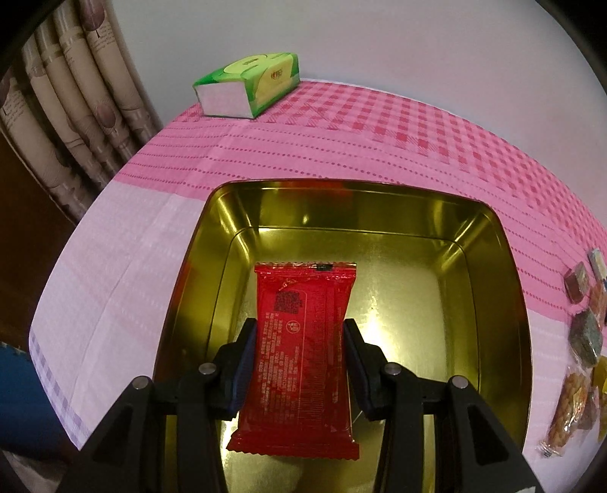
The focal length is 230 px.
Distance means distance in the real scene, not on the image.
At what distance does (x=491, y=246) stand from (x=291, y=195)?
126 millimetres

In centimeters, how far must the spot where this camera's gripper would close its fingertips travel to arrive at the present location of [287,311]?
1.4

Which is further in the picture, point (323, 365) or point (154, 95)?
point (154, 95)

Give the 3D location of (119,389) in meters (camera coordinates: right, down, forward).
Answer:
(-0.135, 0.096, 0.116)

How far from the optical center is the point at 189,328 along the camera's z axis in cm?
10.5

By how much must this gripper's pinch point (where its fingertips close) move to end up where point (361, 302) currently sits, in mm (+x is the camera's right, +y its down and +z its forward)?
(38, -10, 6)

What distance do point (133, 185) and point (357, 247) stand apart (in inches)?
10.25

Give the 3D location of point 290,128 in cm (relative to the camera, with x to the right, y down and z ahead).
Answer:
(-1.0, -14.9, 23.1)

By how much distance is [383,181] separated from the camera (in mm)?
184

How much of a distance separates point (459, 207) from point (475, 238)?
28mm

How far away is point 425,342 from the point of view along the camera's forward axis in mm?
121

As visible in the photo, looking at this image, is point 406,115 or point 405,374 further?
point 406,115

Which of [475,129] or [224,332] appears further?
[475,129]

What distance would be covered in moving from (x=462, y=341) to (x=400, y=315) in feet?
0.162

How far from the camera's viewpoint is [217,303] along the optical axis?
13.4 centimetres

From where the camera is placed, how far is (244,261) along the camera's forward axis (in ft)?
0.503

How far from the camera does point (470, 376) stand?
10.5 cm

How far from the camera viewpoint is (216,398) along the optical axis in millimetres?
65

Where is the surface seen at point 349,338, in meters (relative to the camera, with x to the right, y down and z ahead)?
(0.022, 0.034, 0.097)

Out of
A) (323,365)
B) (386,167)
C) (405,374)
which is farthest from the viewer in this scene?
(386,167)

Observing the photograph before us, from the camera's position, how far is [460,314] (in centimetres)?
12.6

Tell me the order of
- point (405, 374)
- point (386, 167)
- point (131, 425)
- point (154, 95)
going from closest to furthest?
point (131, 425)
point (405, 374)
point (386, 167)
point (154, 95)

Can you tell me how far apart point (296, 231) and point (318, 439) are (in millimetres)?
127

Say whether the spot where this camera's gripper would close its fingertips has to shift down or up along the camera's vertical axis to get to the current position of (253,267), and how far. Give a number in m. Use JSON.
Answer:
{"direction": "up", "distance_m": 0.031}

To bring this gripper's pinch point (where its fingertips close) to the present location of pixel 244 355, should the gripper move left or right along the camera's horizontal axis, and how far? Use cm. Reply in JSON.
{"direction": "left", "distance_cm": 2.2}

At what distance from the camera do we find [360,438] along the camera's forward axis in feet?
0.323

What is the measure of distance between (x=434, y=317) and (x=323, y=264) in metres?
0.080
